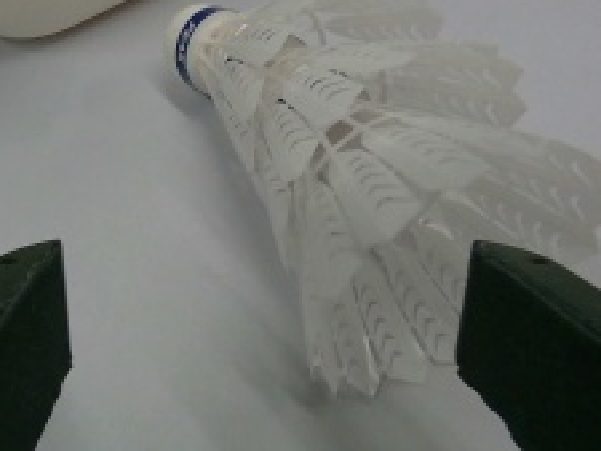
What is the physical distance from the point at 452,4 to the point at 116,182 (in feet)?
0.452

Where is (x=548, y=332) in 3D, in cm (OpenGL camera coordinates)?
(3.2, -1.4, -8.1)

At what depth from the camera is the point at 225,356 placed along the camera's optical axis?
136 mm

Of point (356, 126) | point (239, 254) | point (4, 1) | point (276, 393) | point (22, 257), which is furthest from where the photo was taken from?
point (4, 1)

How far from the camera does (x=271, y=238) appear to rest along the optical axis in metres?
0.156

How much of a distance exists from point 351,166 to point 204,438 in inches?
2.64

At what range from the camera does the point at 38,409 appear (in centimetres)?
7.8

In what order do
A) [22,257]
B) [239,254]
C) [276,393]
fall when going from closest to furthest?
1. [22,257]
2. [276,393]
3. [239,254]

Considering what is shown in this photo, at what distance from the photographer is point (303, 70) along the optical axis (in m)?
0.122

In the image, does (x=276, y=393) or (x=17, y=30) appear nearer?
(x=276, y=393)

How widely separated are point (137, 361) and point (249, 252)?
41mm

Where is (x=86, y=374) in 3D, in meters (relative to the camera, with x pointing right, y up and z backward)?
(-0.050, -0.035, -0.131)

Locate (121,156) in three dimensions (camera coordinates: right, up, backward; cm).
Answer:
(-5.5, 2.1, -17.2)

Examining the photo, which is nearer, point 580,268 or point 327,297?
point 327,297

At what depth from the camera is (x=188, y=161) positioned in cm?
17.2

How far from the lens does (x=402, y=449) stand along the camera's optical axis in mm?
126

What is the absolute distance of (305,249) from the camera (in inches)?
4.25

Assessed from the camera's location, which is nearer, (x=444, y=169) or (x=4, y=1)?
(x=444, y=169)

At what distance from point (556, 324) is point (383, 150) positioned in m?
0.040

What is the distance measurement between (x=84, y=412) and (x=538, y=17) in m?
0.195

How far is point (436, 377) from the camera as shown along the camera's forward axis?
136mm

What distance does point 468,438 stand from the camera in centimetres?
12.8
